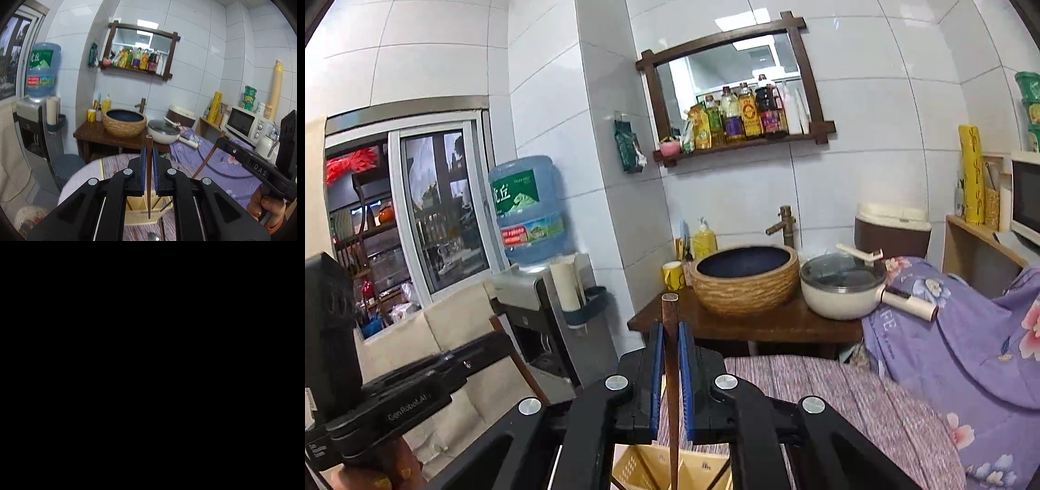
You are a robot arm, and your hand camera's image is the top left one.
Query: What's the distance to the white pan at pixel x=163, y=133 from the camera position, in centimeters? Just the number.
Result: 86.8
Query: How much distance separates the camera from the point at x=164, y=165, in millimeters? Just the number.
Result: 88
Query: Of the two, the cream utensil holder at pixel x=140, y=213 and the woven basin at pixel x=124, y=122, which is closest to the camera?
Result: cream utensil holder
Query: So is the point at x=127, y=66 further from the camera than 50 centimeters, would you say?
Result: Yes
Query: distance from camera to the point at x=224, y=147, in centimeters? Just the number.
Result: 14.5
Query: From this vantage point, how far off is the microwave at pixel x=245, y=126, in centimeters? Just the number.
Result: 76.4
